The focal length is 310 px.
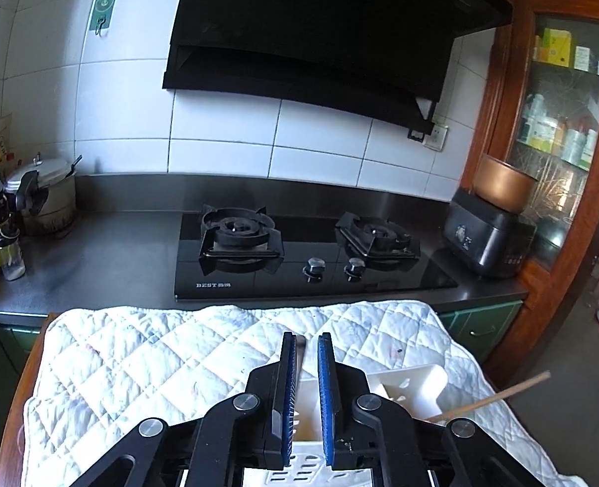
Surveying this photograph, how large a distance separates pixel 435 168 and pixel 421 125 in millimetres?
246

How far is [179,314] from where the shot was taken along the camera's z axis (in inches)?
18.98

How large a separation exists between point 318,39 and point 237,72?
247mm

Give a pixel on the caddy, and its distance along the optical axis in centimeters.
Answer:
[407, 383], 27.7 centimeters

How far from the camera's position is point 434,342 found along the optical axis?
1.690 ft

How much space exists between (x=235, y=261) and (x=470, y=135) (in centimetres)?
111.5

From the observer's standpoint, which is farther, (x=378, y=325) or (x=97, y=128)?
(x=97, y=128)

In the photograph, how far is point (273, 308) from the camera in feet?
1.911

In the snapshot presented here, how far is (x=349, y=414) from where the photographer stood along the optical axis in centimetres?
7.3

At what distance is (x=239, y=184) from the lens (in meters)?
0.950

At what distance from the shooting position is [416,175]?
1147 mm

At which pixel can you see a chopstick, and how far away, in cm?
(493, 398), 21.8 cm

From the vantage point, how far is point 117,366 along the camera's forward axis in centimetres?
35.1

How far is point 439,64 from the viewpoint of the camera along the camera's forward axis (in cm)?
85.3

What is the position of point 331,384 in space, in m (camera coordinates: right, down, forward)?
(0.009, 0.042, 0.083)

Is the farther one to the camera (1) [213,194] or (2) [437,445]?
(1) [213,194]

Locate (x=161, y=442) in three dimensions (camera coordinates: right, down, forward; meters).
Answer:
(-0.034, 0.047, 0.057)

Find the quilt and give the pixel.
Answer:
(144, 365)

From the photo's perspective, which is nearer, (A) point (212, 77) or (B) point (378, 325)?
(B) point (378, 325)

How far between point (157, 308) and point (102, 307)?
11.3cm
